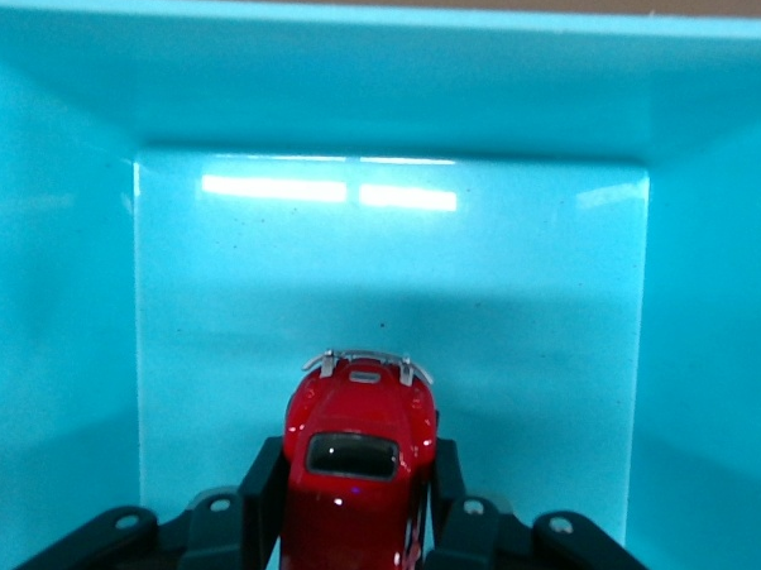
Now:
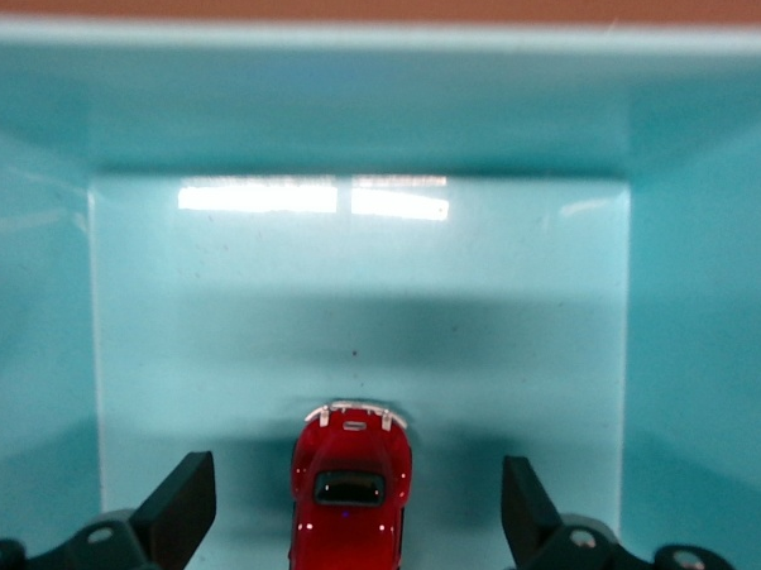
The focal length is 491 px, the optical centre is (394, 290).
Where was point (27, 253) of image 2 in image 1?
[84, 223]
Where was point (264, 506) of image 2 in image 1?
hidden
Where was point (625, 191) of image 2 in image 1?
[644, 179]
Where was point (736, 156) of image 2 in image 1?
[750, 147]
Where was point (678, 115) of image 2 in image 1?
[698, 107]
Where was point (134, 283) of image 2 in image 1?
[176, 256]
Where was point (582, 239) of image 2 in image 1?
[599, 225]
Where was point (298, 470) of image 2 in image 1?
moved
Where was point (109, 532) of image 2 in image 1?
on the gripper
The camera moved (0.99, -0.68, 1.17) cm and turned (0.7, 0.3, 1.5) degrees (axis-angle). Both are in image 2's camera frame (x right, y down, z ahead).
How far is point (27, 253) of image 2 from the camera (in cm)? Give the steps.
Match in image 1: (84, 223)
Lens distortion: small
With the camera's turn undone = (84, 223) rotated by (-0.7, -0.3, -1.5) degrees = (79, 237)
Disparity in x = 79 − 27 = 52 px
Pixels from centre = 79 − 394 = -315 px
Depth = (focal length × move right − pixels from centre × move ahead) ÷ disparity = (491 × 0.99 − (-315) × 1.17) ÷ 52 = (486.09 − (-368.55)) ÷ 52 = 854.64 ÷ 52 = 16.4 cm
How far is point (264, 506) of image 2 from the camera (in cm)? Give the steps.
Match in image 1: hidden, so can't triangulate
Estimated depth ≈ 20.0 cm
